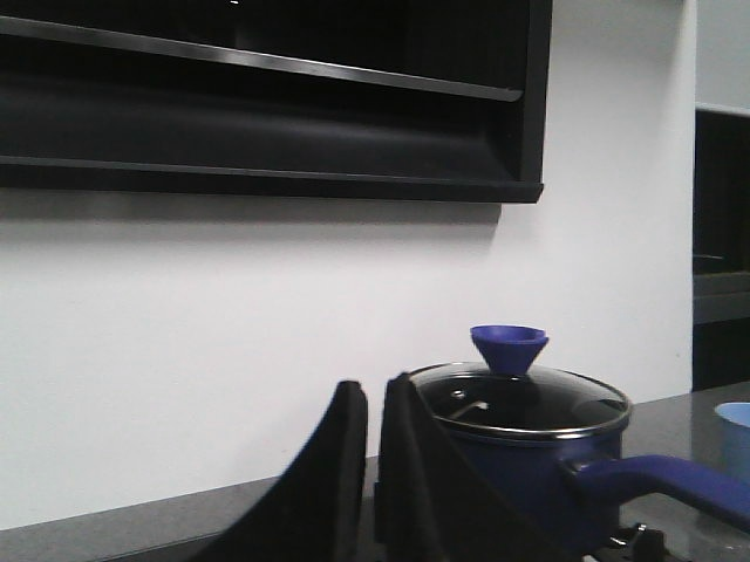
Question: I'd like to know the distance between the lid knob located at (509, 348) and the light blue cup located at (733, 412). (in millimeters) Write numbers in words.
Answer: Three hundred one millimetres.

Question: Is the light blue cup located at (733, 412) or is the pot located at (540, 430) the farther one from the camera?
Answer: The light blue cup.

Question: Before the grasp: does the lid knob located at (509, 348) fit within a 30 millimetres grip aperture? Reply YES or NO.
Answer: NO.

